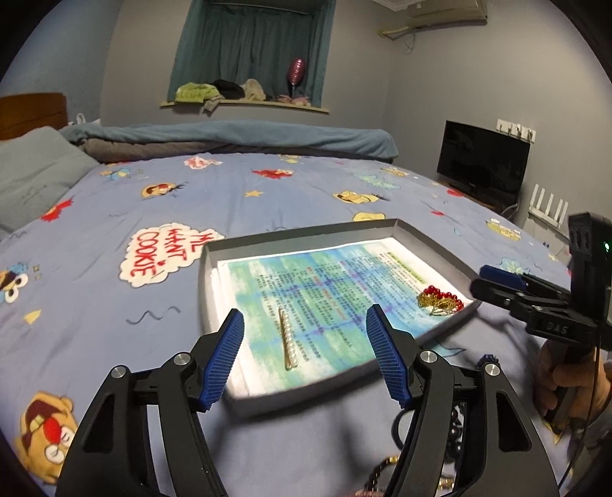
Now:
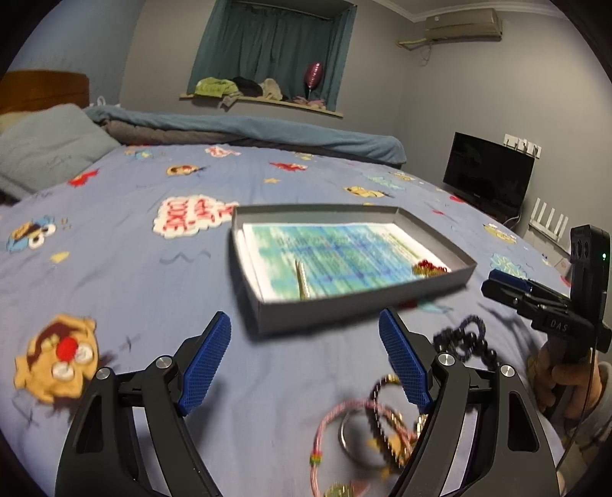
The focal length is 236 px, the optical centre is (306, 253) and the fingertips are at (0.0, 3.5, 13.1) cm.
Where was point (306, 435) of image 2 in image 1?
out of view
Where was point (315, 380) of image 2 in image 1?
[307, 468]
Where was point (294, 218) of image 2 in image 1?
[276, 248]
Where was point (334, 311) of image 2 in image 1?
[327, 388]
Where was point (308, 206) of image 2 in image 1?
[292, 232]
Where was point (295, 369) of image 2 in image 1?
[284, 457]
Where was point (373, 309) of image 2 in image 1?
[373, 370]
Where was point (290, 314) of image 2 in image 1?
[276, 399]
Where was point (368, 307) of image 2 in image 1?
[367, 371]
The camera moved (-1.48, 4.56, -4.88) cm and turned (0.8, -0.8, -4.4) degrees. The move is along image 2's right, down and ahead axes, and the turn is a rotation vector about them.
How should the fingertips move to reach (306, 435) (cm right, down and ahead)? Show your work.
Match in image 1: out of view, so can't triangulate
Depth by eye: about 10.9 cm
Right of the camera: about 0.0 cm
Down from the camera: about 10.8 cm
Offset = (right, down, depth) - fingertips = (0.0, 10.8, 10.9) - (0.0, 3.5, 13.1) = (0.0, 7.3, -2.2) cm
Is that point where the fingertips would close? no
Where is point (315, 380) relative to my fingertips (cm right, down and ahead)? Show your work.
Match in image 1: (307, 468)
Lens distortion: too large to triangulate
Depth by eye: about 14.7 cm
Right of the camera: about 0.7 cm
Down from the camera: about 8.8 cm
Offset = (right, down, depth) - fingertips = (0.7, 8.8, 14.7) - (0.0, 3.5, 13.1) = (0.7, 5.3, 1.6) cm
Is that point where the fingertips would close? no
